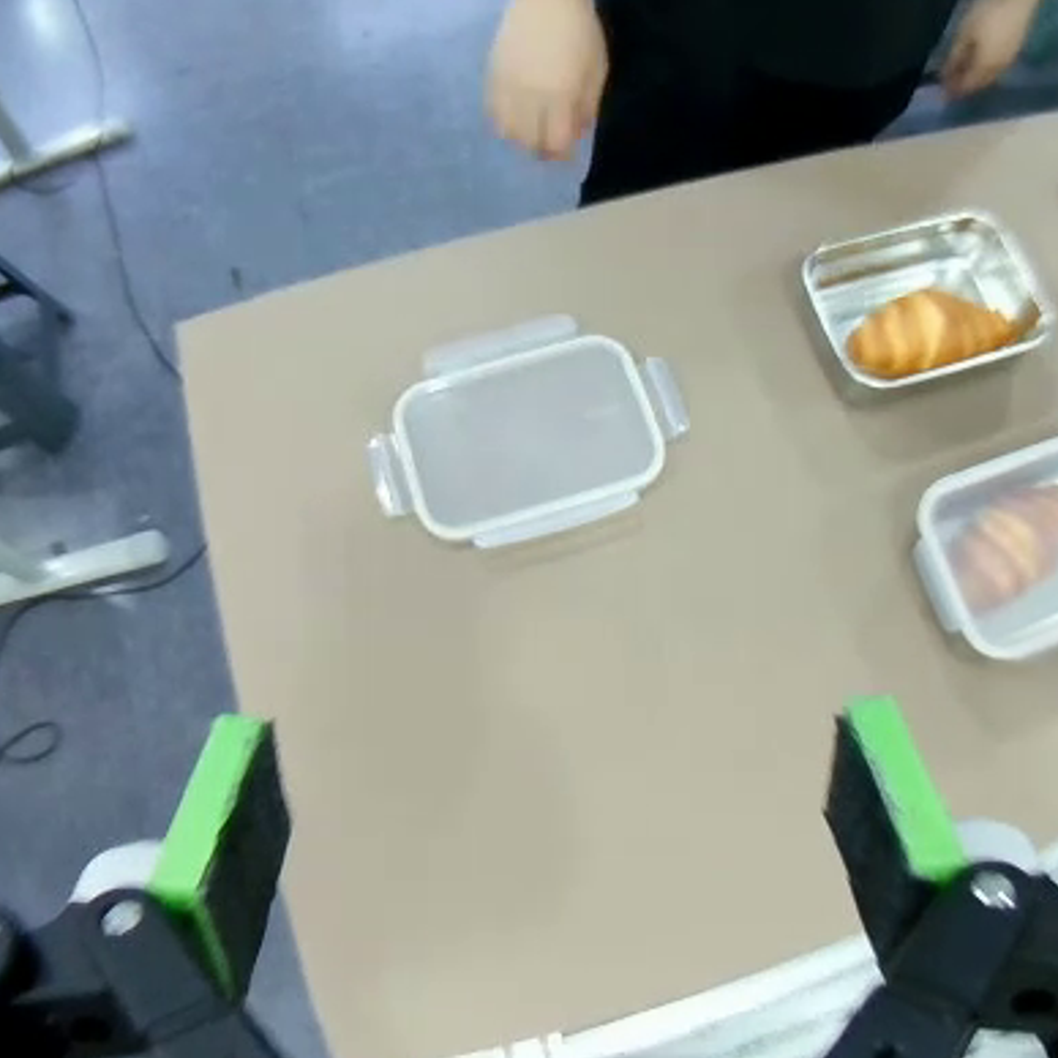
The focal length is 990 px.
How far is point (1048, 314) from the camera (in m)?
0.71
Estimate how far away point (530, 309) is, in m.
0.78
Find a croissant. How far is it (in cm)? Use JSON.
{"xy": [931, 328], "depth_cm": 70.7}
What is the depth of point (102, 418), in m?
1.75
